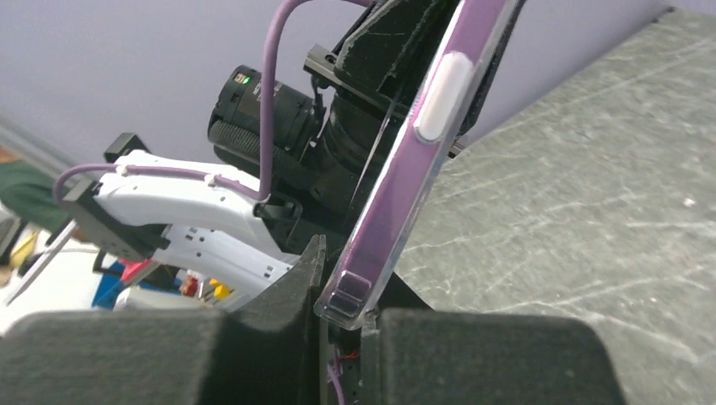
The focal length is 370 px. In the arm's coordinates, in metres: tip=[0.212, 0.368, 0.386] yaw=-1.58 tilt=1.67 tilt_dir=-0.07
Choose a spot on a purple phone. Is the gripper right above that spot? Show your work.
Purple phone: at (480, 17)
Where the gripper would land: below the picture
Error right in the picture ≈ 0.076 m
Error up in the picture ≈ -0.012 m (measured in the arm's xy plane; from this camera angle, the point appears above the landing spot)
Picture right, in the arm's axes = (cos(yaw), sin(yaw)) = (cos(-1.58), sin(-1.58)) = (-0.009, -1.000)
Picture up, in the arm's axes = (-sin(yaw), cos(yaw)) = (1.000, -0.009)
Move = error right × picture right + error up × picture up = 0.076 × (-0.009, -1.000) + (-0.012) × (1.000, -0.009) = (-0.013, -0.076) m
Target = tip + move = (0.212, 0.368) + (-0.013, -0.076) = (0.199, 0.292) m
Distance to move = √((-0.013)² + (-0.076)²) = 0.077 m
Lined up (within 0.02 m)? 0.077 ≥ 0.02, so no
